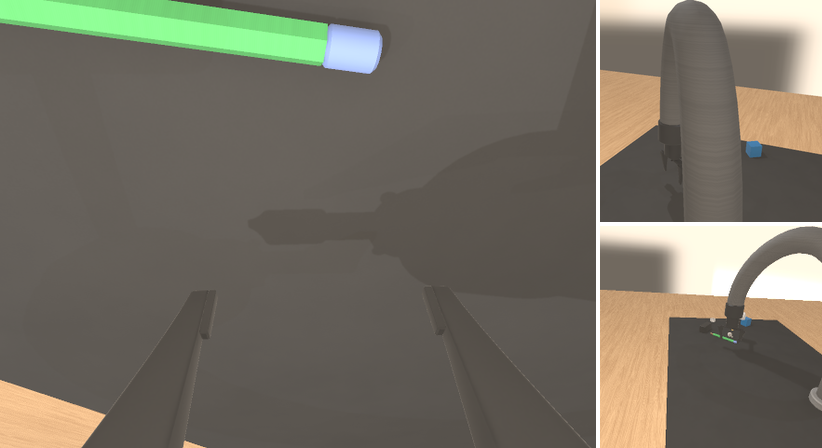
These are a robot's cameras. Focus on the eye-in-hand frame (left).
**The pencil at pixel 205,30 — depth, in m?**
0.084

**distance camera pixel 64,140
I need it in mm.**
113

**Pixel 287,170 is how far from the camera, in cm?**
12.3

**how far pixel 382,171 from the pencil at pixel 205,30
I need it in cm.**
6.9

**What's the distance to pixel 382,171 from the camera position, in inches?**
4.9

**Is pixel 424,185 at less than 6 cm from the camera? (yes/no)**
no

